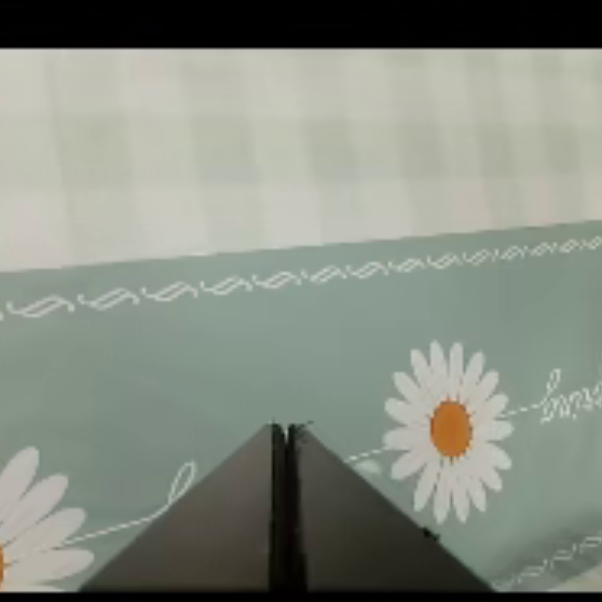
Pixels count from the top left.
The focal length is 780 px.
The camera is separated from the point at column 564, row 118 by 62 cm.
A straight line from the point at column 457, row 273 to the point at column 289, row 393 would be 16 cm long.
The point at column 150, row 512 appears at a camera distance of 38 cm.
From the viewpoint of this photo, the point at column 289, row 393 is 44 cm away.
